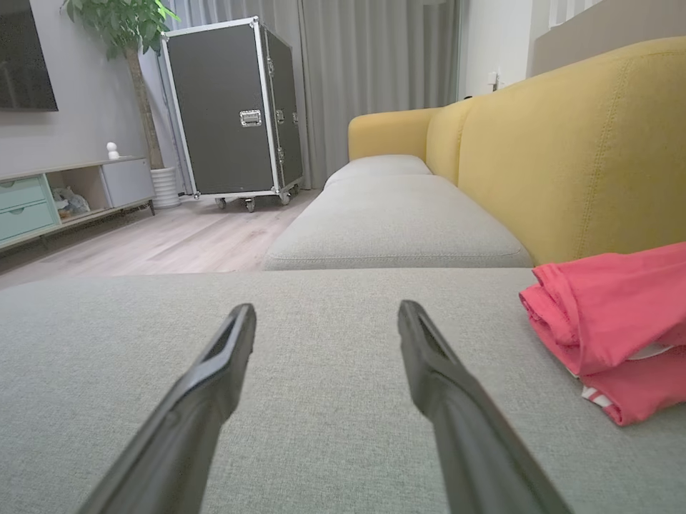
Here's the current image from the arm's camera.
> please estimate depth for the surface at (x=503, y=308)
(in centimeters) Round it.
38 cm
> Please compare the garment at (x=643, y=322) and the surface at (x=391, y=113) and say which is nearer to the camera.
the garment at (x=643, y=322)
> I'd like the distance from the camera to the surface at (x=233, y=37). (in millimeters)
2441 mm
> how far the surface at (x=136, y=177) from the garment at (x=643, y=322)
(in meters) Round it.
3.23 m
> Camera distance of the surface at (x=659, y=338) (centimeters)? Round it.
24 cm
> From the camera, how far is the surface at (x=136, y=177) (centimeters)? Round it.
278 cm
